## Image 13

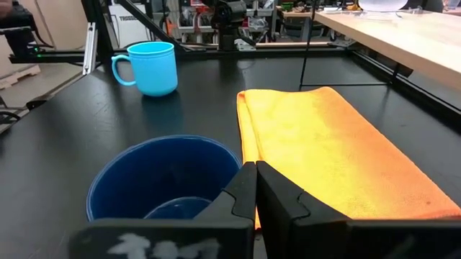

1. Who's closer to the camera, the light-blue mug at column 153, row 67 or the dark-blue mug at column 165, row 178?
dark-blue mug
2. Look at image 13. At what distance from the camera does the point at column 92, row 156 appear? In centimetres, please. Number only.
32.4
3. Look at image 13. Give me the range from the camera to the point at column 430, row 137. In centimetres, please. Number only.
35.0
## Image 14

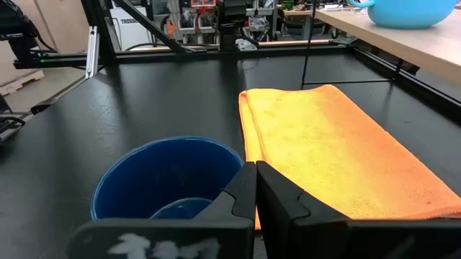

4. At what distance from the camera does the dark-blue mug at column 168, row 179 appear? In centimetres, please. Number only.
22.9
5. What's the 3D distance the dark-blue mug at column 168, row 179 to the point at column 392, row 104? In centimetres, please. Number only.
42.0
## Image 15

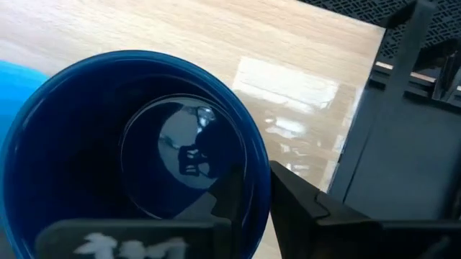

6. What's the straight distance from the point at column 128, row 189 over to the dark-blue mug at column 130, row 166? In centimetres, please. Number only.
1.4
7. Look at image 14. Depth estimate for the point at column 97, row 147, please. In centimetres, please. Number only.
35.1
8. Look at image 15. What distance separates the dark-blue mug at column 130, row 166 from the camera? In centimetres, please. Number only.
14.2
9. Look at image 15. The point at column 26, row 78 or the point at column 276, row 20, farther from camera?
point at column 276, row 20
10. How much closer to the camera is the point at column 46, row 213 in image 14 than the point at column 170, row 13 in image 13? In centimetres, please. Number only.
272.5
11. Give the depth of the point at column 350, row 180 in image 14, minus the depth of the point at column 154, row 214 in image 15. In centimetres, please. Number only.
12.6
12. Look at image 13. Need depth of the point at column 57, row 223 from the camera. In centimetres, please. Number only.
23.7
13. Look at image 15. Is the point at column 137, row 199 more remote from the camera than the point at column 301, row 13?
no
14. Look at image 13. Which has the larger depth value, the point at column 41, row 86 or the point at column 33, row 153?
point at column 41, row 86
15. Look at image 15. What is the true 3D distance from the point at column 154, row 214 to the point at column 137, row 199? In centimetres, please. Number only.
1.4
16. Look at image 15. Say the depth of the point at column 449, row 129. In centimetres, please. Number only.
30.8
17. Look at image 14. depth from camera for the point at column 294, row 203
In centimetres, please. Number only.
6.4
